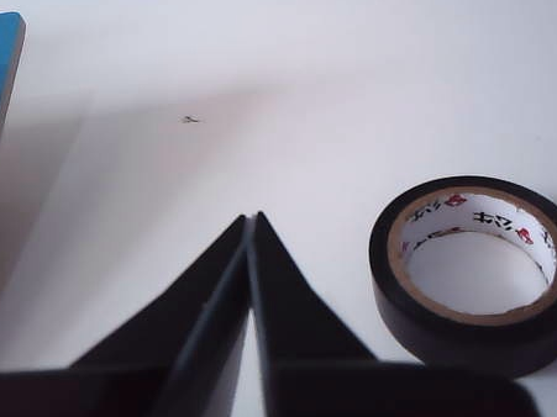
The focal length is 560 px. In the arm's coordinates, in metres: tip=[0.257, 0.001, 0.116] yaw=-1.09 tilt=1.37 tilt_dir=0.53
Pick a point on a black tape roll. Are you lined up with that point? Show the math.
Black tape roll: pixel (514, 342)
Spot straight below the gripper: (285, 362)
Offset right in the picture ≈ 0.062 m
Offset up in the picture ≈ -0.011 m, after correcting for the viewing angle (in raw pixels, the point is above the landing spot)
Picture right, in the arm's axes = (cos(yaw), sin(yaw)) = (cos(-1.09), sin(-1.09)) = (0.462, -0.887)
Picture up, in the arm's axes = (-sin(yaw), cos(yaw)) = (0.887, 0.462)
Move = offset right × picture right + offset up × picture up = 0.062 × (0.462, -0.887) + (-0.011) × (0.887, 0.462) = (0.019, -0.060) m
Goal = tip + move = (0.257, 0.001) + (0.019, -0.060) = (0.276, -0.059) m
Distance to move = √(0.019² + (-0.060)²) = 0.063 m
Lined up (within 0.02 m)? 0.063 ≥ 0.02, so no
